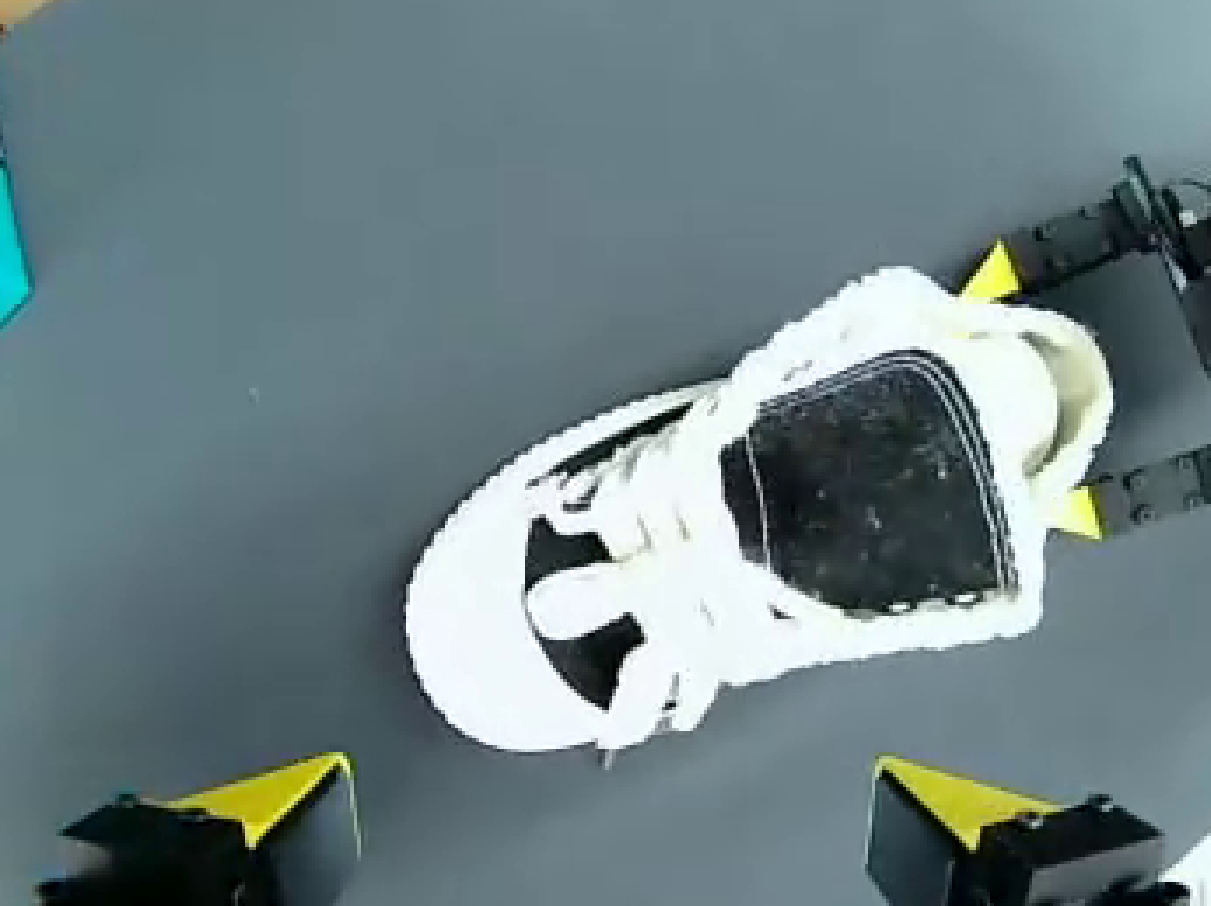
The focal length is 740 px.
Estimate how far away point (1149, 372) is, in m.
0.28
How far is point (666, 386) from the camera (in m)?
0.27
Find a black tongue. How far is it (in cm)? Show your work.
Position in the image: (862, 494)
Edges: (830, 380), (893, 606)
Span in pixels = √((893 - 830)² + (606 - 380)²) = 235 px
Physical span ≈ 5.9 cm
Depth = focal length × physical span / span in pixels = 740 × 5.9 / 235 = 18.6 cm
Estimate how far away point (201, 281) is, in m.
0.26
